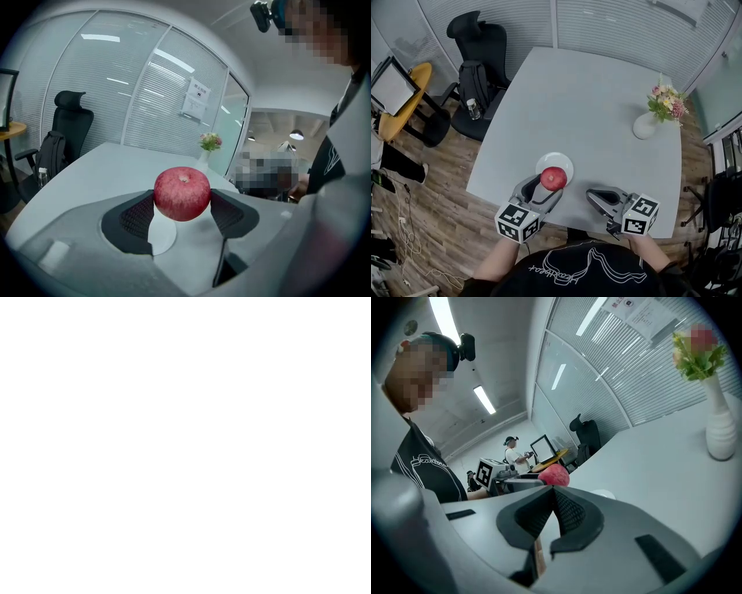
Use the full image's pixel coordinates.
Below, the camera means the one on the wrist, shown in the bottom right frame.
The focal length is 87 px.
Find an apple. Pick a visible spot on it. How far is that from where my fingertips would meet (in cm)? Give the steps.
Where the fingertips would meet: at (550, 485), depth ~ 10.7 cm
Apple: at (555, 476), depth ~ 17.2 cm
Ahead = object depth - fingertip depth = 17.2 - 10.7 = 6.5 cm
Right of the fingertips ~ 0.5 cm
Down from the fingertips ~ 1.4 cm
Distance = sqrt(ahead**2 + right**2 + down**2) = sqrt(6.5**2 + 0.5**2 + 1.4**2) = 6.7 cm
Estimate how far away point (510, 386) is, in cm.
278.4
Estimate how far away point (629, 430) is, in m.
0.66
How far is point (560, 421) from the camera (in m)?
1.82
